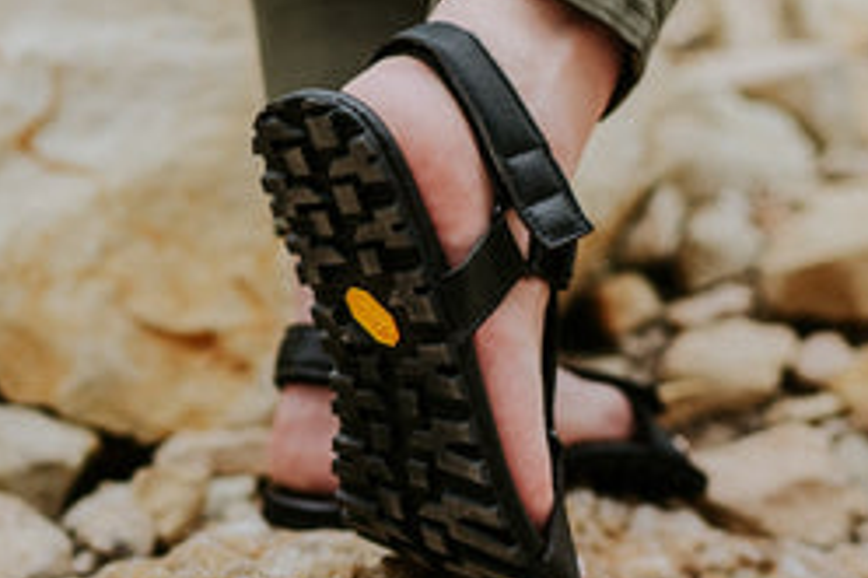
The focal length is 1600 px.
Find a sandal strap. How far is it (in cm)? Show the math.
Position in the image: (505, 141)
Opposite edges: (432, 22), (572, 274)
Span in pixels = √((572 - 432)² + (274 - 22)²) = 288 px
Actual span ≈ 10.2 cm
Distance from the camera = focal length × actual span / span in pixels = 1600 × 10.2 / 288 = 56.7 cm
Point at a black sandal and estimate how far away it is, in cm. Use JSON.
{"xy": [428, 324], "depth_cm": 55.7}
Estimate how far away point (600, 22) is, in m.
0.577
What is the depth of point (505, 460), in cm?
57.2
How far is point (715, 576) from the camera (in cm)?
76.5
